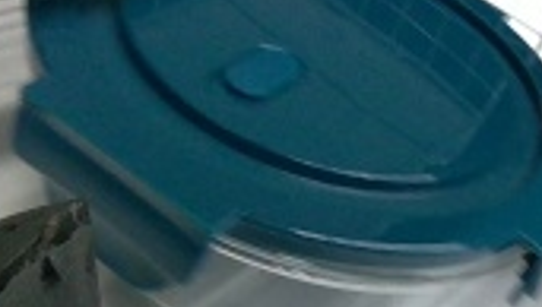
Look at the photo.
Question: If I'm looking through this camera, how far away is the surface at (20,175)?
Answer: 21.8 cm

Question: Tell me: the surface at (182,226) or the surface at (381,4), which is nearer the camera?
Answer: The surface at (182,226)

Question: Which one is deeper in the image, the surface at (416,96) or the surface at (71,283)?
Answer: The surface at (416,96)

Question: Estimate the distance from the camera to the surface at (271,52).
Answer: 19.3 cm

